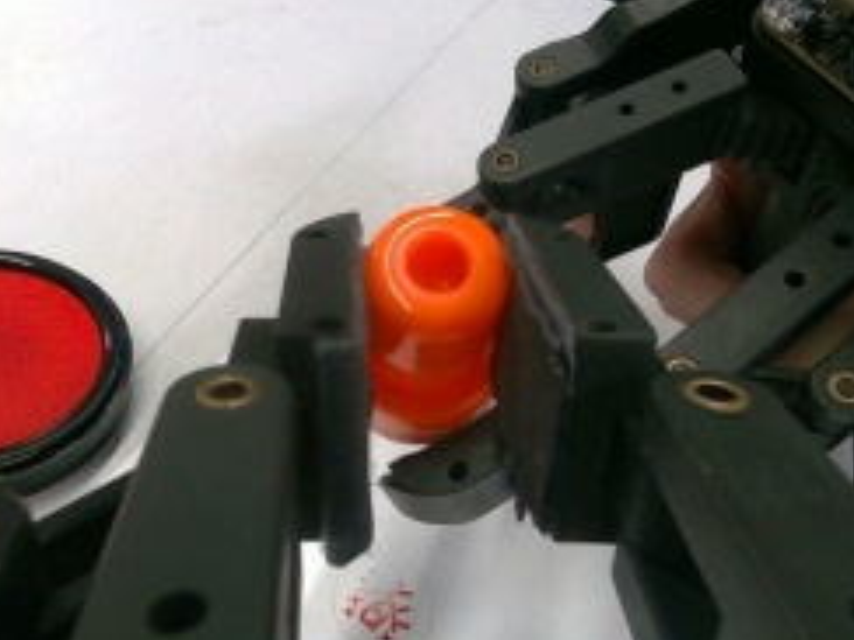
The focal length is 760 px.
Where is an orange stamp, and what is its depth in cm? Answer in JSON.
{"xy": [435, 323], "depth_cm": 10.0}
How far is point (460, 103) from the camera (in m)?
0.323
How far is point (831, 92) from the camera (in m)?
0.122
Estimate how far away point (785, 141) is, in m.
0.135
